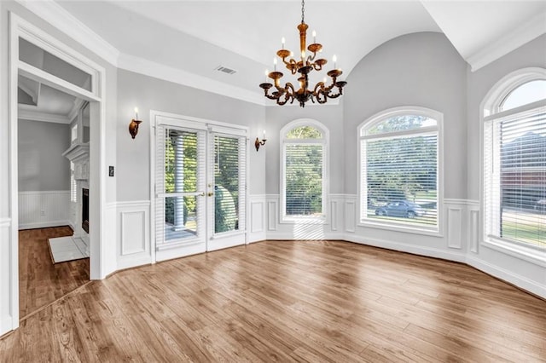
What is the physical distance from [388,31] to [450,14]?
1.51 meters

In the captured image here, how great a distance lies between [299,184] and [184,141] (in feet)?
8.13

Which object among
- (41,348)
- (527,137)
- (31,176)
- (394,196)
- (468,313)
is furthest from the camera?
(31,176)

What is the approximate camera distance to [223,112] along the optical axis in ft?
16.4

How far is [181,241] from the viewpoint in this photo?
14.5ft

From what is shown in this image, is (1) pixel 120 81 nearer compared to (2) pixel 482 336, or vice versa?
(2) pixel 482 336

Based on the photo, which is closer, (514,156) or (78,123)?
(514,156)

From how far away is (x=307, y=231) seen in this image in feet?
18.4

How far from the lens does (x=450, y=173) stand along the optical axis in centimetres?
424

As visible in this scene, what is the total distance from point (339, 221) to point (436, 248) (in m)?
1.74

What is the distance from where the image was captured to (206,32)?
3.52m

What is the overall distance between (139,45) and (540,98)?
16.1 feet

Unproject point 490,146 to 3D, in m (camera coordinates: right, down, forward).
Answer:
(2.98, -0.49, 3.71)

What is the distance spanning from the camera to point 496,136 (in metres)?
3.65

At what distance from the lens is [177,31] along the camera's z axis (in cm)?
338

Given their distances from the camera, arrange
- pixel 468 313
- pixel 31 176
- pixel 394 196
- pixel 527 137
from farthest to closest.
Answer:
1. pixel 31 176
2. pixel 394 196
3. pixel 527 137
4. pixel 468 313

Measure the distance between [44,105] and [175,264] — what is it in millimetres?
5497

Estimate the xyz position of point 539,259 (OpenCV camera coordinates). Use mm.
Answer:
(2912, 853, 2955)

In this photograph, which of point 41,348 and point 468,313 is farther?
point 468,313

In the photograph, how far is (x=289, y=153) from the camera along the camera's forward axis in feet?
18.8

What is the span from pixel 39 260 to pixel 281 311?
4111 mm

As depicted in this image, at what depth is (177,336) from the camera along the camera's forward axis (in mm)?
2195

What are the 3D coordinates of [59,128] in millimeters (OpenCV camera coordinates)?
(-5851, -1460, 7406)
